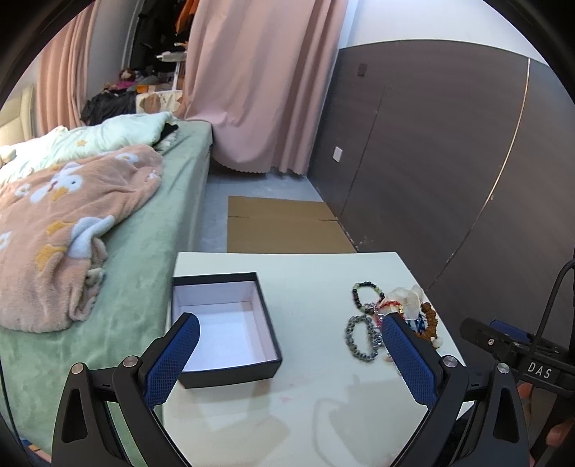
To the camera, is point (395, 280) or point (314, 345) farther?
point (395, 280)

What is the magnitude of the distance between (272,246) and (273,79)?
1122mm

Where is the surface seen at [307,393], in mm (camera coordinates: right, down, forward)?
(21, 165, 216)

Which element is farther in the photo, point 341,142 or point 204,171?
point 341,142

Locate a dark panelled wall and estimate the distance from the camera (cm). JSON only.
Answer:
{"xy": [449, 162], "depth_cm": 58.8}

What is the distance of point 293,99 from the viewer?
1.31 metres

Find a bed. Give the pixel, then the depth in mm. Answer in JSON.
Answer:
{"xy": [137, 230], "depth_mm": 355}

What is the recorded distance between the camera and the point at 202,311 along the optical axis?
0.27 m

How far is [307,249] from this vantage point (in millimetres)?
1119

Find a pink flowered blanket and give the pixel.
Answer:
(61, 216)

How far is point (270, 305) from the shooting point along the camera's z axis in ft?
0.99

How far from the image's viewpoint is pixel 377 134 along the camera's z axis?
3.137 feet

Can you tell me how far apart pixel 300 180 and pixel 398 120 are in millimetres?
1070

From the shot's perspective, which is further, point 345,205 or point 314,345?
point 345,205

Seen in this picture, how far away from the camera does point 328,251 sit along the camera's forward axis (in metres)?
1.14

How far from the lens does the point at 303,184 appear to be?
1731 mm

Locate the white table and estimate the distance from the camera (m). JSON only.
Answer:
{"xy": [306, 406], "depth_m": 0.203}

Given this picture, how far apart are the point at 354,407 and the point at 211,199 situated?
1331 mm

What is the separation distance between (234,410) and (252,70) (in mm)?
1628

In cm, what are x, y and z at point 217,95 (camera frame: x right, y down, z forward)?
(-48.8, -105.4, 118.0)

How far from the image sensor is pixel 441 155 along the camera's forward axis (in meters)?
0.62
